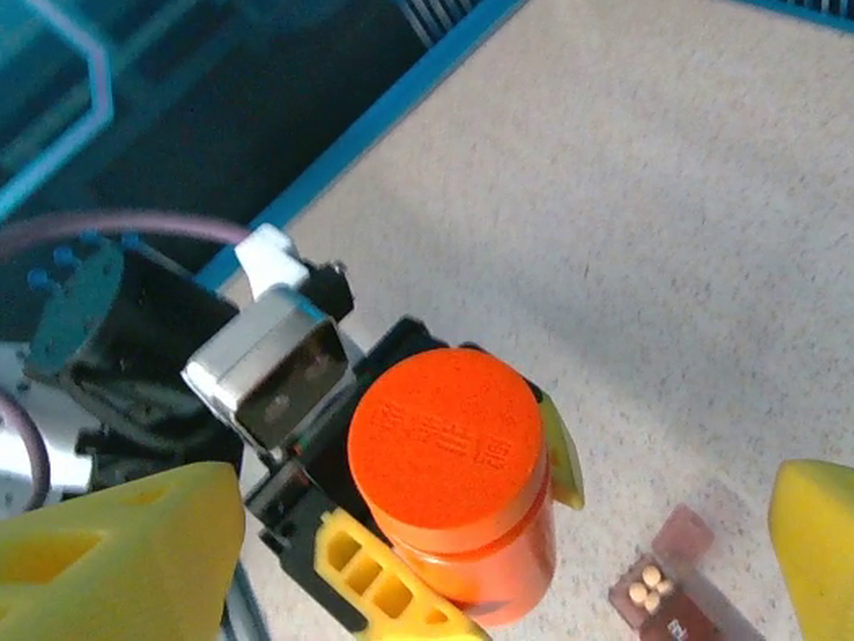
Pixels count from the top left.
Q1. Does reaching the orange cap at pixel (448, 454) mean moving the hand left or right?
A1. Left.

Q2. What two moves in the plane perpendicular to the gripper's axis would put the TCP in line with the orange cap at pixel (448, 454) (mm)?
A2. Left: 13 mm / down: 40 mm.

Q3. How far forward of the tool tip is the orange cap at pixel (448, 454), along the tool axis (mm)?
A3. 51 mm.

